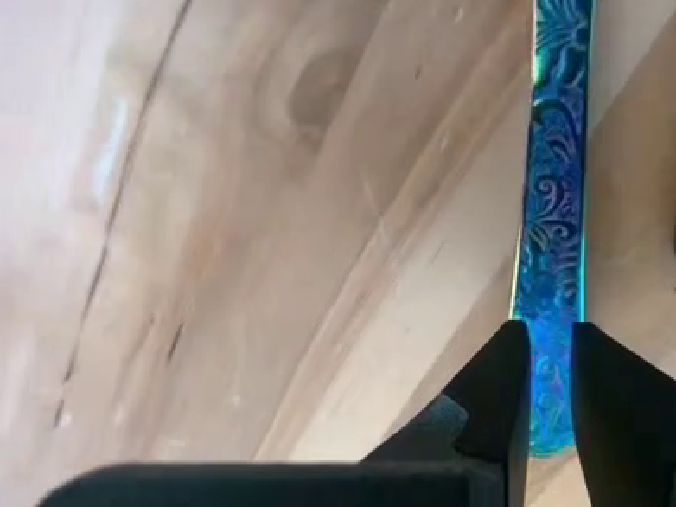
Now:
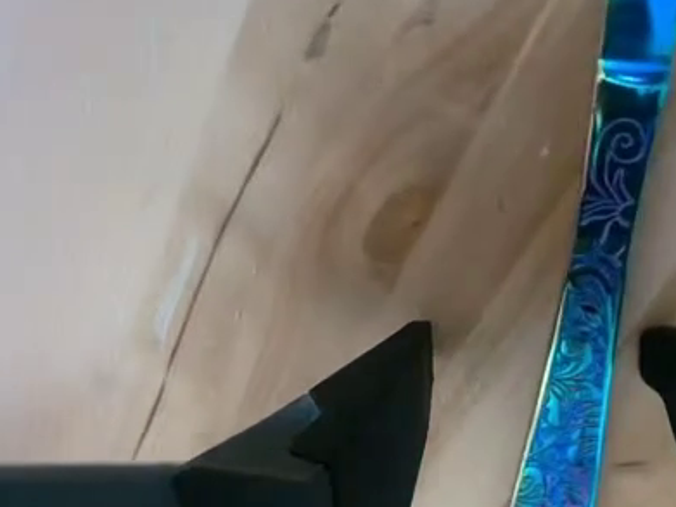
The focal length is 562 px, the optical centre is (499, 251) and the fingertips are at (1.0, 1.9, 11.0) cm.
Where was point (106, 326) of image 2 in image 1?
[45, 187]
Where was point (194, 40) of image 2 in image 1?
out of view
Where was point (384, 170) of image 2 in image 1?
[306, 30]
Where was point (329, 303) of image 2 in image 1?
[259, 164]
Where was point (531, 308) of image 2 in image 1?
[453, 172]
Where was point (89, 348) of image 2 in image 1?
[30, 210]
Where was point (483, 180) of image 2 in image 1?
[400, 43]
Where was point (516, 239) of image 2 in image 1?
[433, 106]
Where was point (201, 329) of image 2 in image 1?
[137, 189]
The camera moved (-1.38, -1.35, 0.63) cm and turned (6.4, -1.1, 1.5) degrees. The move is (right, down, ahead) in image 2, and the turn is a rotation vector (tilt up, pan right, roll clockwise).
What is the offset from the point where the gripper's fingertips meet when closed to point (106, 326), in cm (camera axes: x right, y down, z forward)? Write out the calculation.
In image 1: (45, 187)
Lens distortion: small
Corrected for the turn = (45, 187) rotated by (-6.4, 1.1, -1.5) degrees = (64, 262)
Parallax in y = 262 − 326 = -64 px
Pixels from centre = 262 − 251 = 11 px
Depth = (focal length × move down − pixels from centre × move ahead) / parallax = (562 × (-1.35) − 11 × 0.63) / (-64) = (-758.7 − 6.93) / (-64) = -765.63 / (-64) = 12.0 cm
Right of the camera = (x − centre x) × depth / focal length = (106 − 499) × 12.0 / 562 = -8.4 cm
Down from the camera = (y − centre y) × depth / focal length = (326 − 251) × 12.0 / 562 = 1.6 cm
Offset = (right, down, depth) − fingertips = (-8.4, 1.6, 12.0) − (1.0, 1.9, 11.0) = (-9.4, -0.3, 1.0) cm
Between the fingers? no
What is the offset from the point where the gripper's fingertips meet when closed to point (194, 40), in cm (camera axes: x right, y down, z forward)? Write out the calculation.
In image 1: out of view, so can't triangulate
Depth by eye ≈ 9.6 cm
Right of the camera = (x − centre x) × depth / focal length = (194 − 499) × 9.6 / 562 = -5.2 cm
Down from the camera = (y − centre y) × depth / focal length = (40 − 251) × 9.6 / 562 = -3.6 cm
Offset = (right, down, depth) − fingertips = (-5.2, -3.6, 9.6) − (1.0, 1.9, 11.0) = (-6.2, -5.5, -1.4) cm
Between the fingers? no
